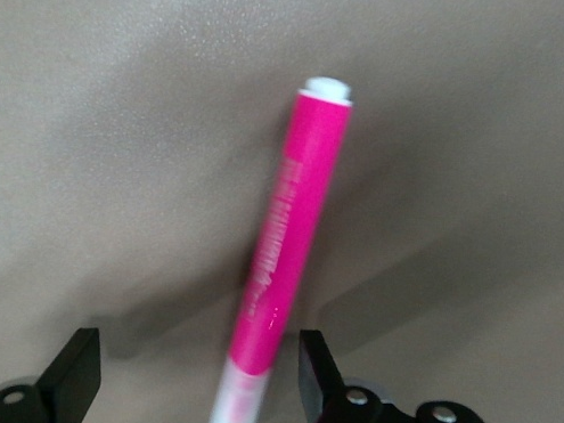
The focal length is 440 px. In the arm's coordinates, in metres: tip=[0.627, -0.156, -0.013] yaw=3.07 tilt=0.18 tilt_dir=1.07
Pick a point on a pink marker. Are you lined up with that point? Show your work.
Pink marker: at (320, 115)
Where the gripper would land: (199, 347)
Offset right in the image ≈ 0.039 m
Offset up in the image ≈ 0.088 m
Image right, in the arm's axes = (cos(yaw), sin(yaw)) = (cos(3.07), sin(3.07)) = (-0.997, 0.072)
Image up, in the arm's axes = (-sin(yaw), cos(yaw)) = (-0.072, -0.997)
Move = offset right · image right + offset up · image up = 0.039 · (-0.997, 0.072) + 0.088 · (-0.072, -0.997) = (-0.045, -0.085) m
Goal = tip + move = (0.627, -0.156) + (-0.045, -0.085) = (0.582, -0.241) m
Distance to move = √((-0.045)² + (-0.085)²) = 0.096 m
Lined up (within 0.02 m)? 0.096 ≥ 0.02, so no
